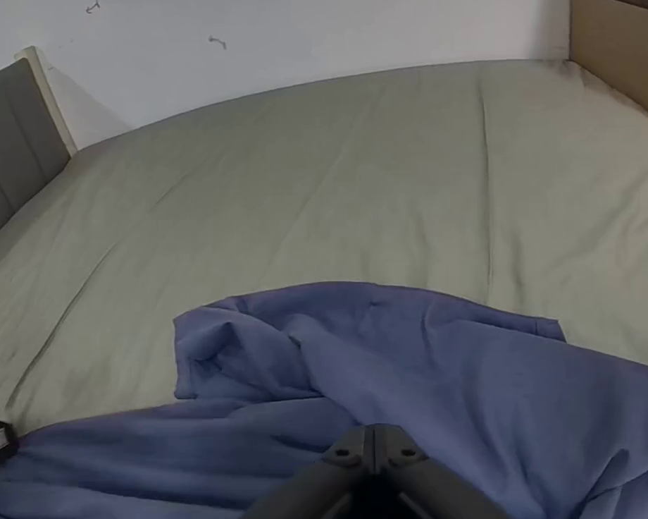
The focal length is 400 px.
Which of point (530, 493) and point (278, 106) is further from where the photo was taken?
point (278, 106)

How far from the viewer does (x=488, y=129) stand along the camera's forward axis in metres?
0.556

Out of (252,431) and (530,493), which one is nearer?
(530,493)

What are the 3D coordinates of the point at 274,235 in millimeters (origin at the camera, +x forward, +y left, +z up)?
(453, 57, 27)

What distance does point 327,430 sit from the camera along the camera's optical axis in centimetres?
23.0

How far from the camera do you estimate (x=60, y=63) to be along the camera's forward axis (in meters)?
0.965

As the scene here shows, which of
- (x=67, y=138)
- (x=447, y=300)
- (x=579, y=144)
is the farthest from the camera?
(x=67, y=138)

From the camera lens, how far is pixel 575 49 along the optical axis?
0.809m

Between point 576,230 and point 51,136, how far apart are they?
1.324m

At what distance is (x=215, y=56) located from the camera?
0.965m

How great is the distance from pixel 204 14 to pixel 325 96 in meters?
0.423

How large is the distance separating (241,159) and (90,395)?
44.9 centimetres

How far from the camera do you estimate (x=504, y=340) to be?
234mm

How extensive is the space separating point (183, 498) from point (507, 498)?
19.0 cm

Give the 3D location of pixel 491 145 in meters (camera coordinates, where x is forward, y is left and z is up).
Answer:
(0.513, -0.231, 0.162)

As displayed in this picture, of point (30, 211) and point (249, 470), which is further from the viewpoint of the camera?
point (30, 211)

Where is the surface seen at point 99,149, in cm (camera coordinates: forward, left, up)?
(101.5, 64.8, 31.2)

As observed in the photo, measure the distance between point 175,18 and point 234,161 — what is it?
57.8 centimetres

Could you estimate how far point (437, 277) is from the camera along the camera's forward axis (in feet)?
1.131

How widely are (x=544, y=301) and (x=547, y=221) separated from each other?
4.54 inches

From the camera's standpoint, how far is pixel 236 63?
977mm

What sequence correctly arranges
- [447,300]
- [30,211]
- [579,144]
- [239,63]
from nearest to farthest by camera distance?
1. [447,300]
2. [579,144]
3. [30,211]
4. [239,63]

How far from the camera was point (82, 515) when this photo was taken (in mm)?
205
